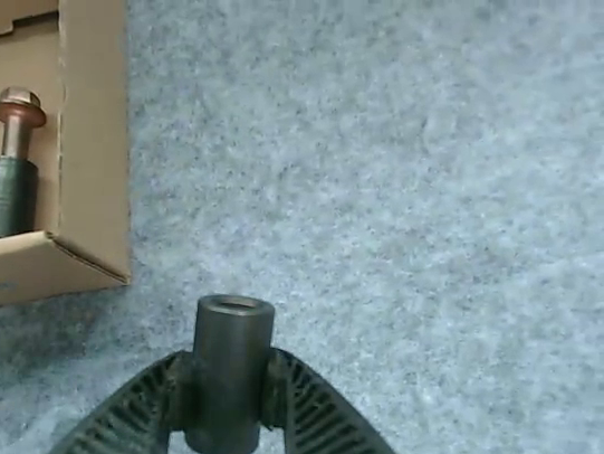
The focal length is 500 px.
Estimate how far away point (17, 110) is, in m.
0.206
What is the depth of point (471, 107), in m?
0.185
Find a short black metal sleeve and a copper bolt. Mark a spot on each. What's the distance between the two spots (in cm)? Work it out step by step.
Short black metal sleeve: pixel (12, 183), depth ≈ 19.7 cm
Copper bolt: pixel (17, 107), depth ≈ 20.6 cm
Gap across the image ≈ 3.2 cm
Depth gap = 20.6 - 19.7 = 0.9 cm
Total distance = sqrt(gap across the image^2 + depth gap^2) = sqrt(3.2^2 + 0.9^2) = 3.3 cm
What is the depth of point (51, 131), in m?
0.218
